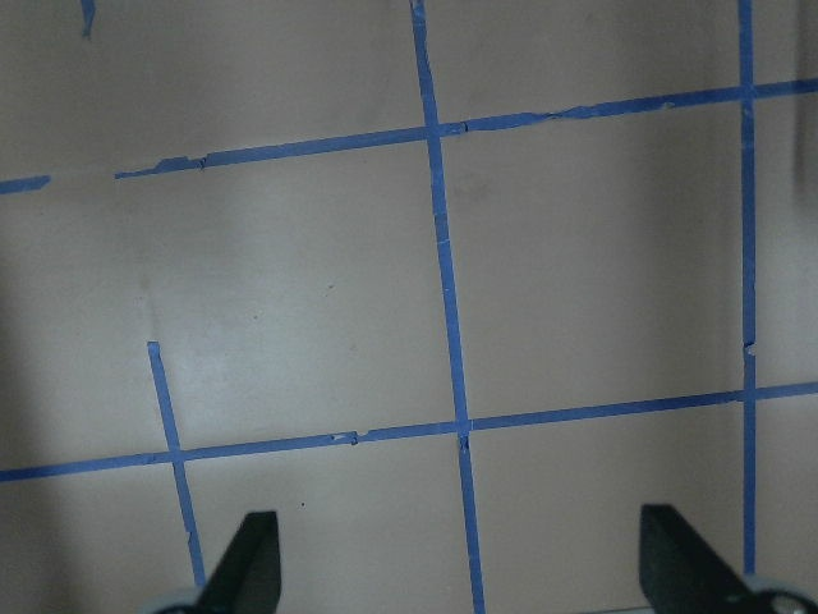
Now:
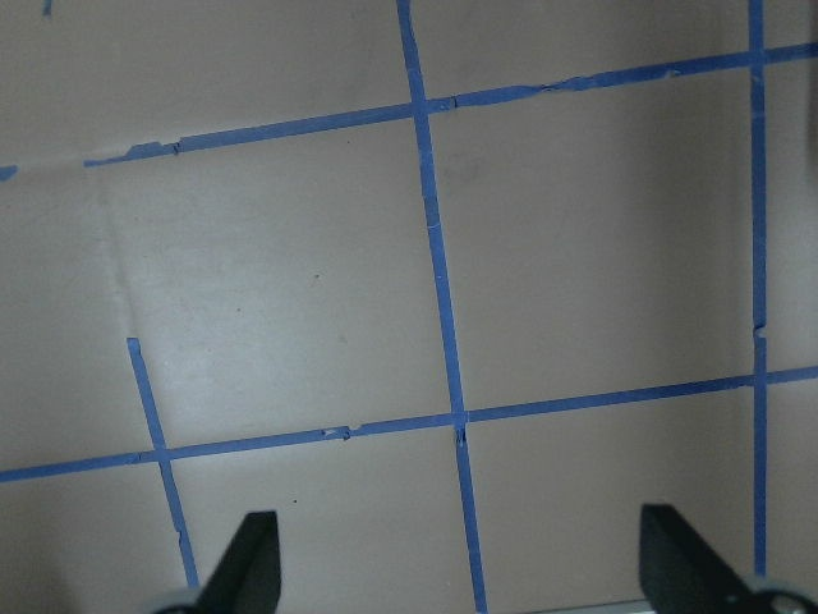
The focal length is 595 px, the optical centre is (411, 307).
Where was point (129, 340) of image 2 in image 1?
[150, 344]
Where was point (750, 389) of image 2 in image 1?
[740, 404]
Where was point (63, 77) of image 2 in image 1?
[99, 94]
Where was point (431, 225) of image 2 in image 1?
[440, 241]
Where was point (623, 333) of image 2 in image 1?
[620, 347]
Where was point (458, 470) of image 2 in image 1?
[460, 476]
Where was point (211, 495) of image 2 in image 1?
[221, 496]
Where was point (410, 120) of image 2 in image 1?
[424, 143]
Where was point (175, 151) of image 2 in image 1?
[201, 166]
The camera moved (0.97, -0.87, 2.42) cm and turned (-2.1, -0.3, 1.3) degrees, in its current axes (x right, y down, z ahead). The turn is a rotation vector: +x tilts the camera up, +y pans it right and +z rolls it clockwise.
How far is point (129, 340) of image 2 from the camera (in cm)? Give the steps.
Match in image 1: (150, 344)
Lens distortion: small
Corrected for the turn = (150, 344) rotated by (2.1, 0.3, -1.3) degrees = (155, 328)
Parallax in x = 155 - 129 = 26 px
Pixels from centre = 155 - 411 = -256 px
Depth = (focal length * move right - pixels from centre * move ahead) / parallax = (595 * 0.97 - (-256) * 2.42) / 26 = (577.15 - (-619.52)) / 26 = 1196.67 / 26 = 46.0 cm
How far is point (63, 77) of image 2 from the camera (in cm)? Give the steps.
Match in image 1: (99, 94)
Lens distortion: small
Corrected for the turn = (99, 94) rotated by (2.1, 0.3, -1.3) degrees = (94, 77)
Parallax in x = 94 - 63 = 31 px
Pixels from centre = 94 - 411 = -317 px
Depth = (focal length * move right - pixels from centre * move ahead) / parallax = (595 * 0.97 - (-317) * 2.42) / 31 = (577.15 - (-767.14)) / 31 = 1344.29 / 31 = 43.4 cm
